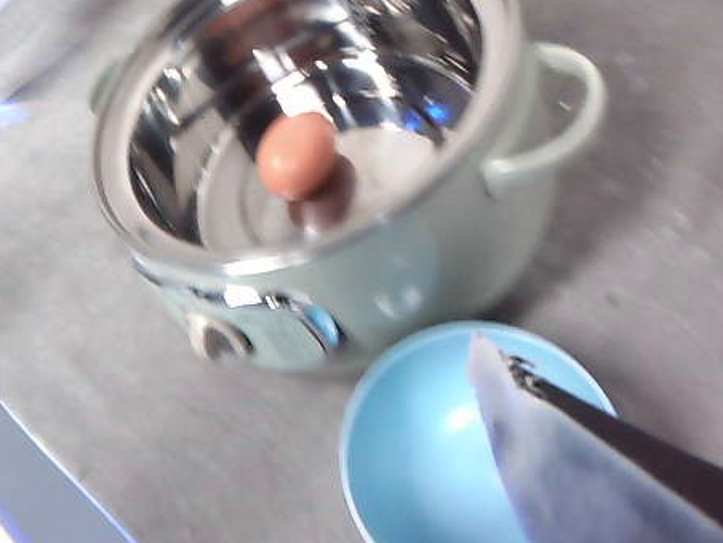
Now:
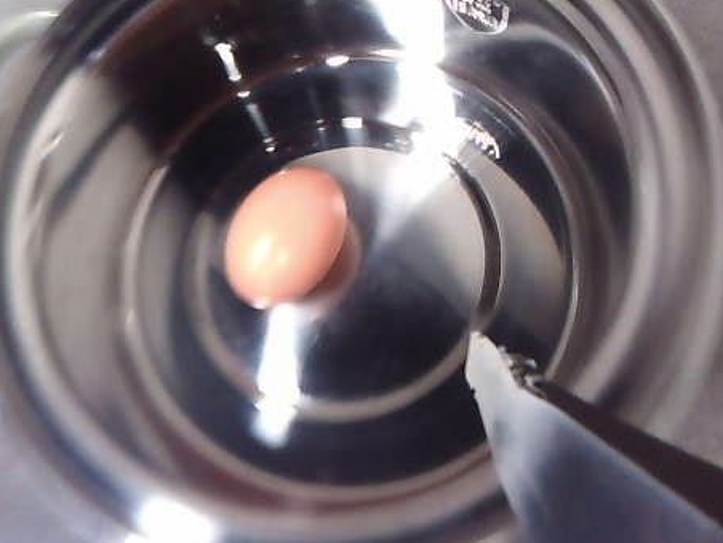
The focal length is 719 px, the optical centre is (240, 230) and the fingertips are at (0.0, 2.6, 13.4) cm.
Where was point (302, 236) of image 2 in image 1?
[301, 150]
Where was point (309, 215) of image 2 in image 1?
[305, 138]
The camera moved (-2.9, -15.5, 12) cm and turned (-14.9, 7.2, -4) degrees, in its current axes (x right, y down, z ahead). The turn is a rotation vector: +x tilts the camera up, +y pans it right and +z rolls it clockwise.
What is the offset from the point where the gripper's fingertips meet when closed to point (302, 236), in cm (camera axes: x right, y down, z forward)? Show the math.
In image 1: (301, 150)
Lens distortion: small
Without the rotation = (301, 150) rotated by (14.9, -7.2, 4) degrees = (224, -47)
Shift in y = -47 - 236 = -283 px
Pixels from centre = -47 - 230 = -277 px
Depth = (focal length * move down - pixels from centre * move ahead) / shift = (719 * (-15.5) - (-277) * 12) / (-283) = (-11144.5 - (-3324)) / (-283) = -7820.5 / (-283) = 27.6 cm
Right of the camera = (x - centre x) * depth / focal length = (302 - 240) * 27.6 / 719 = 2.4 cm
Down from the camera = (y - centre y) * depth / focal length = (236 - 230) * 27.6 / 719 = 0.2 cm
From the fingertips = (right, down, depth) - fingertips = (2.4, 0.2, 27.6) - (0.0, 2.6, 13.4) = (2.4, -2.4, 14.2) cm
Between the fingers? no
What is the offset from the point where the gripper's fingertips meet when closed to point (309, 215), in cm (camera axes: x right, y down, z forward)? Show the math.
In image 1: (305, 138)
Lens distortion: small
Without the rotation = (305, 138) rotated by (14.9, -7.2, 4) degrees = (229, -61)
Shift in y = -61 - 215 = -276 px
Pixels from centre = -61 - 230 = -291 px
Depth = (focal length * move down - pixels from centre * move ahead) / shift = (719 * (-15.5) - (-291) * 12) / (-276) = (-11144.5 - (-3492)) / (-276) = -7652.5 / (-276) = 27.7 cm
Right of the camera = (x - centre x) * depth / focal length = (309 - 240) * 27.7 / 719 = 2.7 cm
Down from the camera = (y - centre y) * depth / focal length = (215 - 230) * 27.7 / 719 = -0.6 cm
From the fingertips = (right, down, depth) - fingertips = (2.7, -0.6, 27.7) - (0.0, 2.6, 13.4) = (2.7, -3.2, 14.3) cm
Between the fingers? no
